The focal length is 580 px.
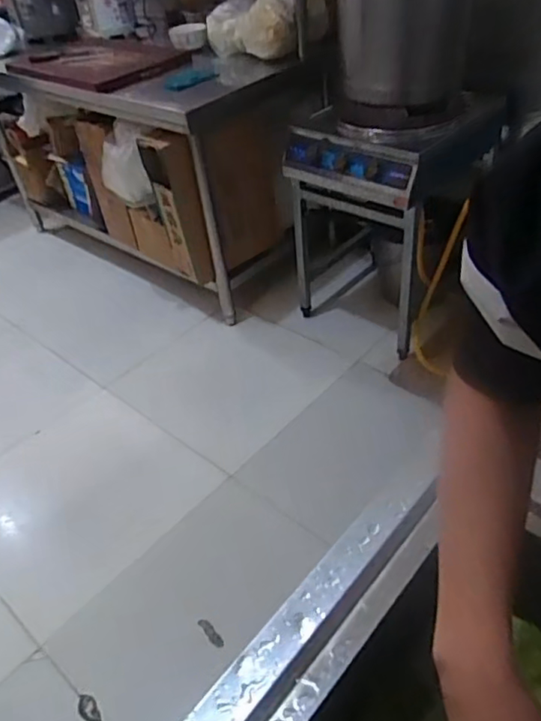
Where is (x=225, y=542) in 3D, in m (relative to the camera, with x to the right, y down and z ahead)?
(-0.109, 0.437, 1.378)

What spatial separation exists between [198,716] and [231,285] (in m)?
1.62

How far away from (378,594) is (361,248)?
177.6 cm

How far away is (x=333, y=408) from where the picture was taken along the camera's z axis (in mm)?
1661

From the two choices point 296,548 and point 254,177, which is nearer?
point 296,548

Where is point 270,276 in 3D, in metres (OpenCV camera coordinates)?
(-0.001, -0.294, 2.023)

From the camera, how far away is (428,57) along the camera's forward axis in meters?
1.41

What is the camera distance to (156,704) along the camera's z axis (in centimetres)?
115.9

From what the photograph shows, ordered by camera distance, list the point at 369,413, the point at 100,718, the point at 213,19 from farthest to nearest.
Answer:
1. the point at 213,19
2. the point at 369,413
3. the point at 100,718

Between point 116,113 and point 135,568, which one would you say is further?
point 116,113

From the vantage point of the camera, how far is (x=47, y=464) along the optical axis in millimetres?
1825

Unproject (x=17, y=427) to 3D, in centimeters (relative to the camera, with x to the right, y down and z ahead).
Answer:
(-80.6, 21.4, 183.5)

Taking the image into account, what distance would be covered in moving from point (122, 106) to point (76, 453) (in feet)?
3.54

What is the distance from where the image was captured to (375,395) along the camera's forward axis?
66.64 inches

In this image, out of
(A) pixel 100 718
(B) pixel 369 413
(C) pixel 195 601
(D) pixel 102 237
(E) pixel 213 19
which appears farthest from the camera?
(D) pixel 102 237

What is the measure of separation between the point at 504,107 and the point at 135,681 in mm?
1689

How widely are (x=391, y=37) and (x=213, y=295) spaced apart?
42.29 inches

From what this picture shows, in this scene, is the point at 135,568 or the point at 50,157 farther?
the point at 50,157

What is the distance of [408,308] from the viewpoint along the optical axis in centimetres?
168.6

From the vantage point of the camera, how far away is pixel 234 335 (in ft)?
6.62

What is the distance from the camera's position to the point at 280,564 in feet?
4.44

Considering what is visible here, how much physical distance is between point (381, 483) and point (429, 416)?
0.27 meters

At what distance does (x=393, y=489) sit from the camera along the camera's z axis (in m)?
1.45
